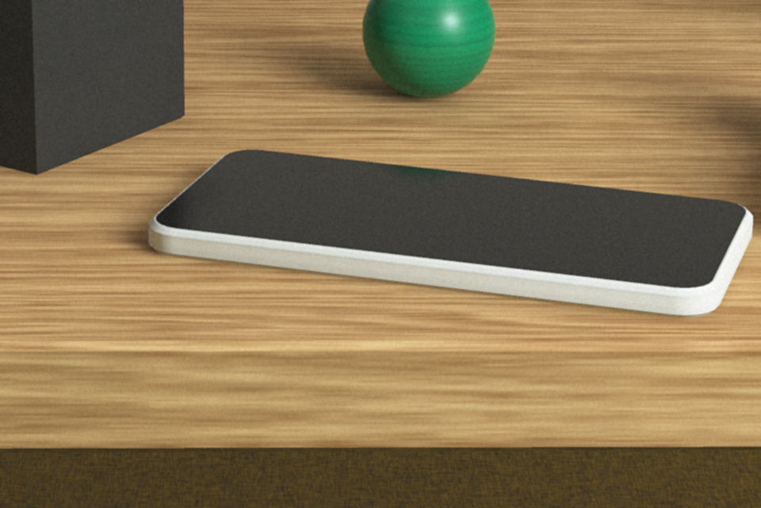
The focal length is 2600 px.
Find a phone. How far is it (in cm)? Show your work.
Pixel: (460, 232)
Edges: (171, 201), (738, 263)
Span in the image = √((738 − 171)² + (263 − 201)²) = 570 px
Actual span ≈ 15.5 cm
Distance from the camera = focal length × actual span / span in the image = 2600 × 15.5 / 570 = 70.7 cm
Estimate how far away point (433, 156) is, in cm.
78.0
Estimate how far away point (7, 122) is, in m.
0.756
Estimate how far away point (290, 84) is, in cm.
84.8
